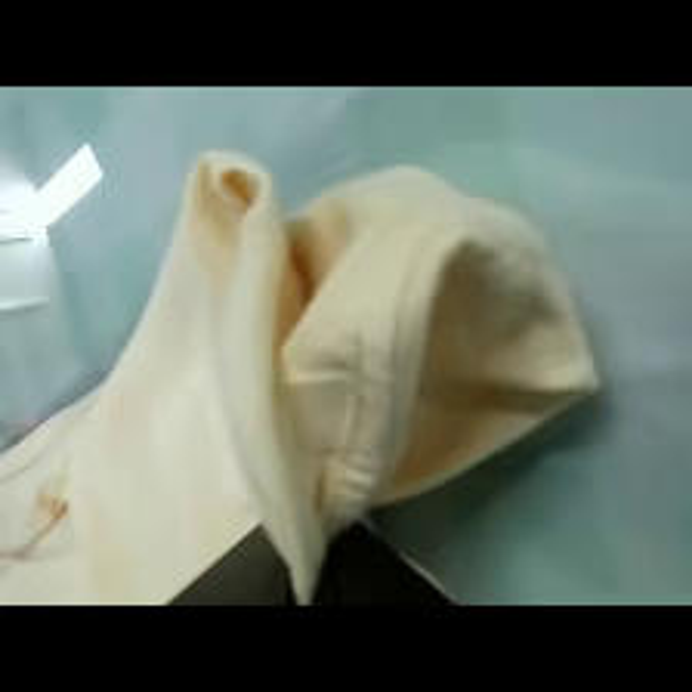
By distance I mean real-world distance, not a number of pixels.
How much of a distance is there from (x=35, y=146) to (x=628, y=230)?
0.286 metres

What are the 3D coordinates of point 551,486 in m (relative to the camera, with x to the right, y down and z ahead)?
(0.050, 0.021, 0.142)

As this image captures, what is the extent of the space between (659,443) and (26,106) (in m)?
0.305

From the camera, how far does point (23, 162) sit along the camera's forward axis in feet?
1.126

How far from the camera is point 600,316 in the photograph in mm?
123

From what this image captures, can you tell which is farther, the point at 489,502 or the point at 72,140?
the point at 72,140

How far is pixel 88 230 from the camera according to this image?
0.990ft

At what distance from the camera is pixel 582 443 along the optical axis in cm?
13.5

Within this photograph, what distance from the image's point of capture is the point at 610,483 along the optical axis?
13.2 cm

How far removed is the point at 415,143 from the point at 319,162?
33mm

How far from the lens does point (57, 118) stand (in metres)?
0.298

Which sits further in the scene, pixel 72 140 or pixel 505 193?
pixel 72 140

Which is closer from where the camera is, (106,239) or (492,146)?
(492,146)

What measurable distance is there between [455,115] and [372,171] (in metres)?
0.027

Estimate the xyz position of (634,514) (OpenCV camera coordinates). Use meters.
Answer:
(0.061, 0.024, 0.129)

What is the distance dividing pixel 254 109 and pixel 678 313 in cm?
12.3

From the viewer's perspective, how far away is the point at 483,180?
0.449 ft

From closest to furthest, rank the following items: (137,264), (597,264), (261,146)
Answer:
(597,264), (261,146), (137,264)

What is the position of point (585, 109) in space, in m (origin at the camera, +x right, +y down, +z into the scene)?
(0.047, -0.046, 0.118)

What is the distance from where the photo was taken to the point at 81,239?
1.014ft

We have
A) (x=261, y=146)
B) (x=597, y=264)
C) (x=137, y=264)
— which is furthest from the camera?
(x=137, y=264)

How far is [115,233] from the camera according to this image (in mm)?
280
